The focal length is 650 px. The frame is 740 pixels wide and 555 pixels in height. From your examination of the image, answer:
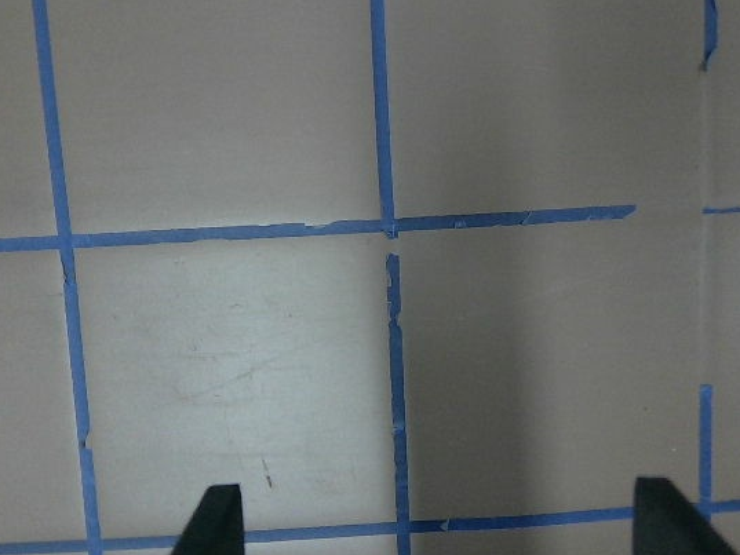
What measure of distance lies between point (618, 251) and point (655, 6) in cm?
17.8

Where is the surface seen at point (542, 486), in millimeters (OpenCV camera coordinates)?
(137, 167, 512)

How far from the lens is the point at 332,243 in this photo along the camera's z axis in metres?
0.479

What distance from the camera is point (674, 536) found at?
122mm

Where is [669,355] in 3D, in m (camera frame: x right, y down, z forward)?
(0.232, 0.061, 0.495)

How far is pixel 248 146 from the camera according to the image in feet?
1.532

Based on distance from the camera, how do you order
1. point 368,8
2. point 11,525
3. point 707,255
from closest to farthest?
point 368,8
point 707,255
point 11,525

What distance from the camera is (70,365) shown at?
1.624 feet

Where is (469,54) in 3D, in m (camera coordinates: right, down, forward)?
(0.071, -0.160, 0.456)

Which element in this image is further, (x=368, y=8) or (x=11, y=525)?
(x=11, y=525)

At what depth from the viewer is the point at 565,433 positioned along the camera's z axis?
505mm

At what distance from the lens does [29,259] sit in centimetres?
48.1

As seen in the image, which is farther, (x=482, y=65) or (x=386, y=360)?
(x=386, y=360)

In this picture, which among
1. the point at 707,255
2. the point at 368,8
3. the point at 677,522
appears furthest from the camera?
the point at 707,255

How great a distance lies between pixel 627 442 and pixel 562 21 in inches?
12.83

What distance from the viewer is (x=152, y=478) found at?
1.673ft

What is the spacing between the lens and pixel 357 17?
0.451 m

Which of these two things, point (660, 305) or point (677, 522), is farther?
point (660, 305)

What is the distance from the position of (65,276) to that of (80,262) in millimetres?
16

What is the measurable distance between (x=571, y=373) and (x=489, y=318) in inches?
3.08

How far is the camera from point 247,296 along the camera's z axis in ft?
1.594

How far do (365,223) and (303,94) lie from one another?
103 mm

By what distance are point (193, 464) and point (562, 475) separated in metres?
0.290
